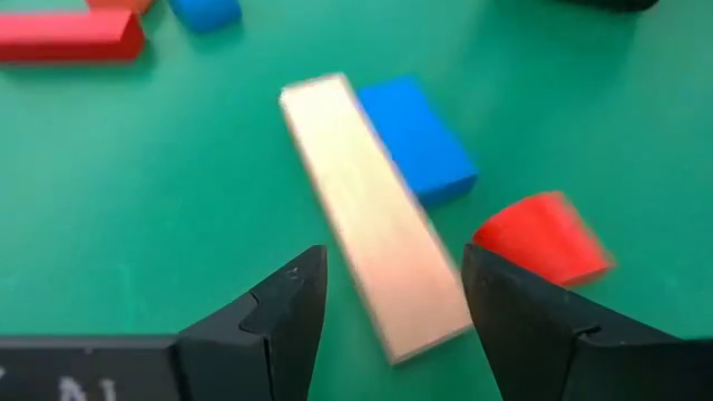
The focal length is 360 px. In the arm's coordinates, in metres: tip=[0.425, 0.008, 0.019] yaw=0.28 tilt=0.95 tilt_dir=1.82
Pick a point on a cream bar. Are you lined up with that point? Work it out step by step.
Cream bar: at (373, 215)
Where the gripper would land if lowered vertically: (390, 275)
Error right in the picture ≈ -0.005 m
Error up in the picture ≈ 0.021 m
Picture right, in the arm's axes = (cos(yaw), sin(yaw)) = (cos(0.28), sin(0.28)) = (0.961, 0.276)
Picture up, in the arm's axes = (-sin(yaw), cos(yaw)) = (-0.276, 0.961)
Move = error right × picture right + error up × picture up = -0.005 × (0.961, 0.276) + 0.021 × (-0.276, 0.961) = (-0.011, 0.019) m
New position = tip + move = (0.425, 0.008) + (-0.011, 0.019) = (0.414, 0.027) m
Length of the move = √((-0.011)² + 0.019²) = 0.022 m
Lined up (within 0.02 m)? 0.022 ≥ 0.02, so no
